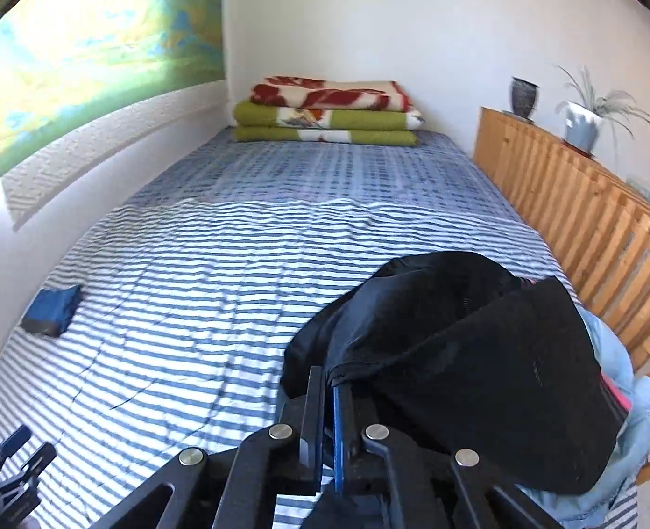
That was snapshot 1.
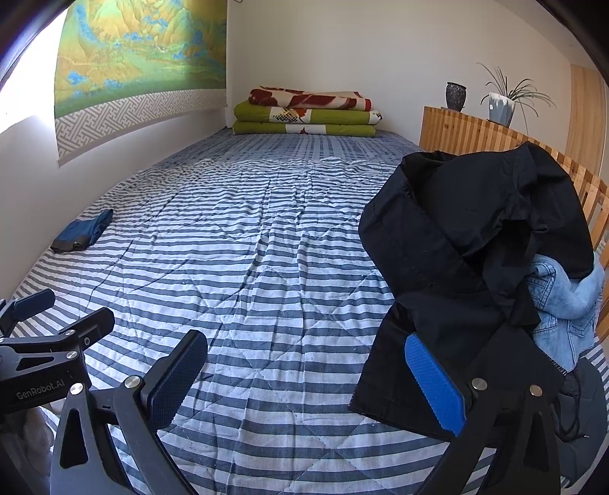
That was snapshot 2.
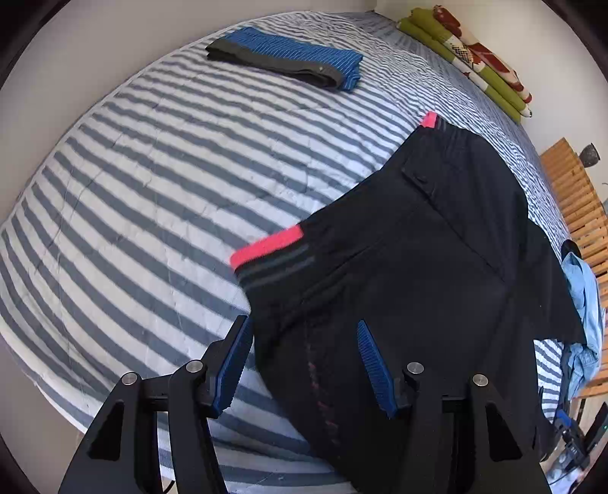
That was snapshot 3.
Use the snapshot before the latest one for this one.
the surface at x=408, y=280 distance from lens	227 millimeters
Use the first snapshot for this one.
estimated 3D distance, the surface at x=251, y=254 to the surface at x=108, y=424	402 millimeters
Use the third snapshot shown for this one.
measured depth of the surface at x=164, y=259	136 millimeters
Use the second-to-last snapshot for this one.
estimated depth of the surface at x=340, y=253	345 millimeters
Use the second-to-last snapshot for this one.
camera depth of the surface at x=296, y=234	382 millimeters
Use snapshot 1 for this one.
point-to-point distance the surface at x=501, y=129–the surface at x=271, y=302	1107 millimeters
